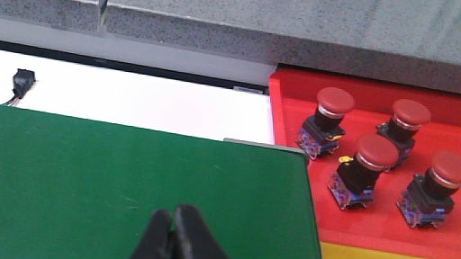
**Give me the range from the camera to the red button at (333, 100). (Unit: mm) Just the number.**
454

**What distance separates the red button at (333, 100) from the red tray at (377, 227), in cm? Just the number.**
13.1

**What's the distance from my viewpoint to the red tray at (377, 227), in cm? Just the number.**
43.3

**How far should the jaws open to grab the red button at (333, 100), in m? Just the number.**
0.036

